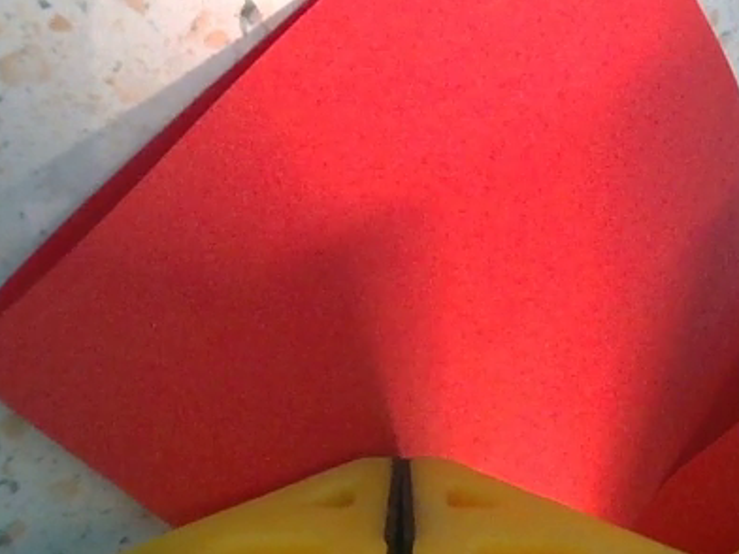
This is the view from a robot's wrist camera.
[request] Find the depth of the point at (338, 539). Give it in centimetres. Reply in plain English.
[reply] In camera coordinates, the point at (338, 539) has a depth of 7.1 centimetres.
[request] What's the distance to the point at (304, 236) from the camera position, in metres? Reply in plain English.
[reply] The camera sees the point at (304, 236) at a depth of 0.081 metres.
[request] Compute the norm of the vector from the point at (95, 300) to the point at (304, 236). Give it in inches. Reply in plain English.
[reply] Measured point to point, the point at (95, 300) and the point at (304, 236) are 0.9 inches apart.
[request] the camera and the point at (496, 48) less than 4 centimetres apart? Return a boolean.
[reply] False
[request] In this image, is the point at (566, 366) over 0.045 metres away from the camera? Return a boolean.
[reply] True
